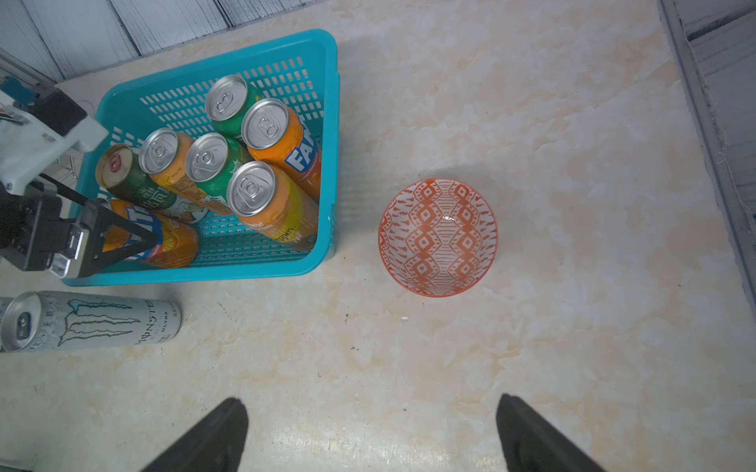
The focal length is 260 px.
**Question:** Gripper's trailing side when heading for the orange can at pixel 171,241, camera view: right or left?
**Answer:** Right.

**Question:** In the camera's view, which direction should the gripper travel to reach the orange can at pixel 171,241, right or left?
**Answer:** Left.

